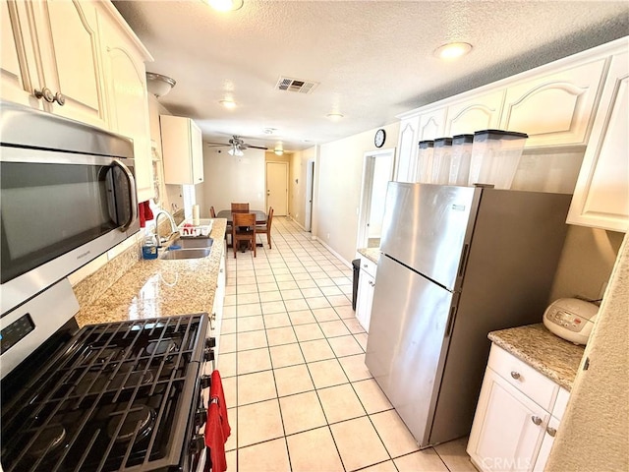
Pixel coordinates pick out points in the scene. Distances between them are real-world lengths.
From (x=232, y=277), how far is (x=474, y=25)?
12.8 feet

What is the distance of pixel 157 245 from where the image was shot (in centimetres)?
204

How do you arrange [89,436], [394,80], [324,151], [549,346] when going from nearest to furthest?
[89,436] → [549,346] → [394,80] → [324,151]

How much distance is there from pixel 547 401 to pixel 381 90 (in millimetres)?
2219

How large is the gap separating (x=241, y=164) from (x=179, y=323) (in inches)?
257

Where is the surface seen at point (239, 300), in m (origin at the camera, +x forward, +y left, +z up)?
(3.29, 1.01, -0.86)

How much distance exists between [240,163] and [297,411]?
21.2 feet

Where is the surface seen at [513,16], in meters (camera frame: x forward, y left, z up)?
(1.06, -0.86, 0.95)

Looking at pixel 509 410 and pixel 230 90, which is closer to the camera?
pixel 509 410

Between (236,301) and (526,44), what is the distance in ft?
11.3

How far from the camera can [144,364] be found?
33.9 inches

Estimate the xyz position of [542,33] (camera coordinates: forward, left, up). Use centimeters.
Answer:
(118, -110, 97)

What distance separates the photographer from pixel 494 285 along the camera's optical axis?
54.1 inches

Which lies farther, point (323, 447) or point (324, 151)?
point (324, 151)

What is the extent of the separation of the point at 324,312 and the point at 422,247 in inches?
74.4

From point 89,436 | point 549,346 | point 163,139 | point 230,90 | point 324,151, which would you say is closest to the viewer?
point 89,436

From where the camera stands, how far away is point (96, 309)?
48.6 inches

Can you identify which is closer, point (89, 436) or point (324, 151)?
point (89, 436)

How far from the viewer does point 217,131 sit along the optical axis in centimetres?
459

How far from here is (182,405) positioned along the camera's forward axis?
704 mm

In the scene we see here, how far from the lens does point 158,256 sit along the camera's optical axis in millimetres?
2066

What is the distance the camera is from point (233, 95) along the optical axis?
2377 mm

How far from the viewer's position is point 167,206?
9.73ft
